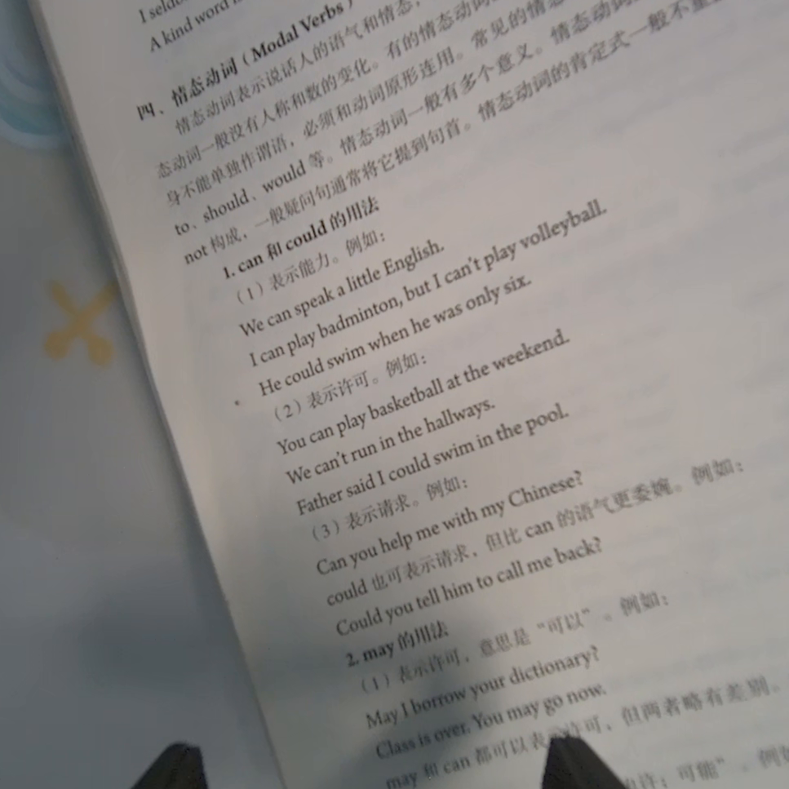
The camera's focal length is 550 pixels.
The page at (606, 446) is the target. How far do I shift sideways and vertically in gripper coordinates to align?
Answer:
right by 0.049 meters / up by 0.031 meters
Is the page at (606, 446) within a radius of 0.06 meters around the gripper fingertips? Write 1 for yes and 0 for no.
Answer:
0
